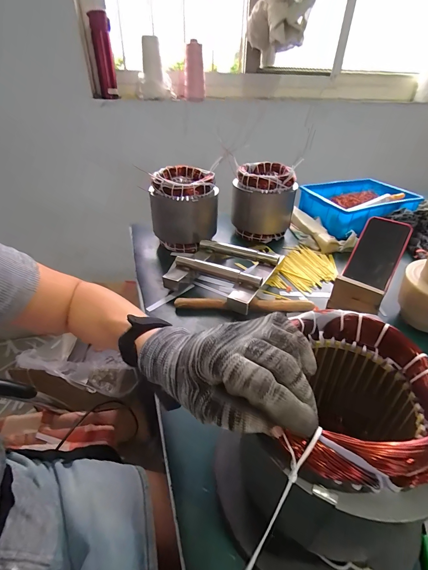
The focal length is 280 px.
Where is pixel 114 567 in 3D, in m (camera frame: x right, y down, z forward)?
(-0.123, 0.349, 0.347)

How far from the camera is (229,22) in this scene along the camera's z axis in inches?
45.71

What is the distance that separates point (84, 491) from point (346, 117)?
1573 millimetres

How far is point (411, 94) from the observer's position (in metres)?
1.26

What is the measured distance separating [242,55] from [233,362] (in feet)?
4.10

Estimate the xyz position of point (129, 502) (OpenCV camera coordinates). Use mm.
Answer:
(-128, 330, 426)

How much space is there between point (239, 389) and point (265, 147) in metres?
1.28

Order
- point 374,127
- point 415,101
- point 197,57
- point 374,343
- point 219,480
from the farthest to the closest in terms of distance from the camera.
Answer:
point 374,127 → point 415,101 → point 197,57 → point 219,480 → point 374,343

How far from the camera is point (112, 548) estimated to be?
0.36m

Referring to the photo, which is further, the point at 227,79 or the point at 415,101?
the point at 415,101

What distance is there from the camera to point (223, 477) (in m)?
0.29

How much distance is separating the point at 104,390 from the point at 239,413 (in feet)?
2.15

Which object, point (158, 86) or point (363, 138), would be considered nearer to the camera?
point (158, 86)

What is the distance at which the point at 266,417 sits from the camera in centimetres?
17.6

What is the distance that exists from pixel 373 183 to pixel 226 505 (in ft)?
3.01

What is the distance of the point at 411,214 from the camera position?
703 mm

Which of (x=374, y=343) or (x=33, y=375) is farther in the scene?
(x=33, y=375)

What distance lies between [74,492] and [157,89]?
43.59 inches

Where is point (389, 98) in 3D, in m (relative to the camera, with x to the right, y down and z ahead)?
(0.800, -0.852, 1.281)

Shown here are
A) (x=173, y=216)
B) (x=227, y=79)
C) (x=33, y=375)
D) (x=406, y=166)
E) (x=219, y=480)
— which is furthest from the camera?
(x=406, y=166)

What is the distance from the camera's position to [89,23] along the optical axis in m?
0.83

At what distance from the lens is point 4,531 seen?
299 millimetres

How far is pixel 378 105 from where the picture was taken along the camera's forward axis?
4.061 ft
